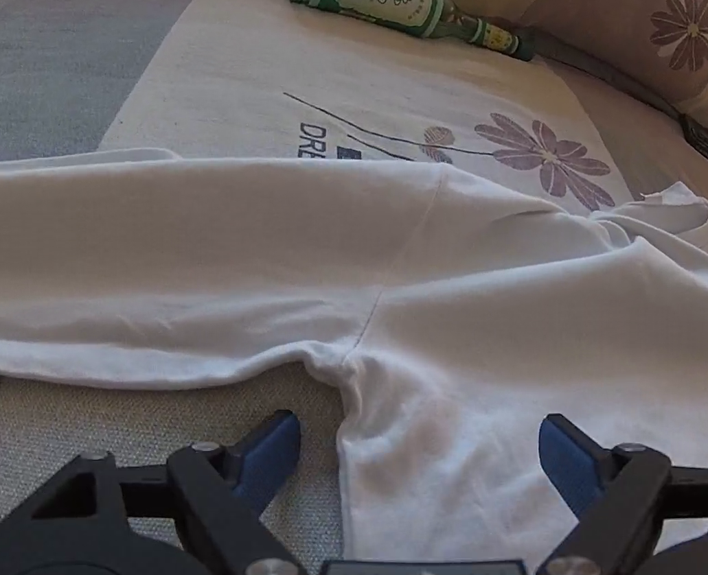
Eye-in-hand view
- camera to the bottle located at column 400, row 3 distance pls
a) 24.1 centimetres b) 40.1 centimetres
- b
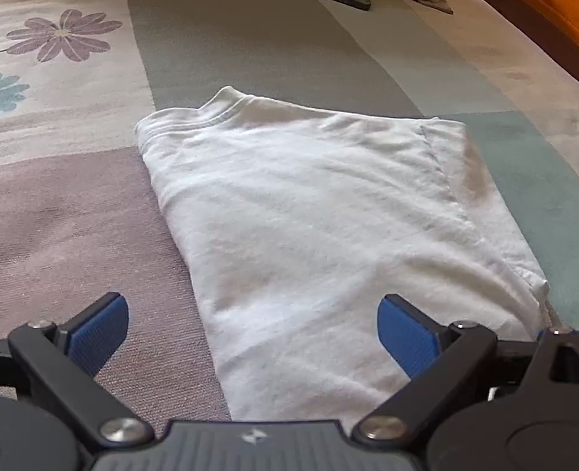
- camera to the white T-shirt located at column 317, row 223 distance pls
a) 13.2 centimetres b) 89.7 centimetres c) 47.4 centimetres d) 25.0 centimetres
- d
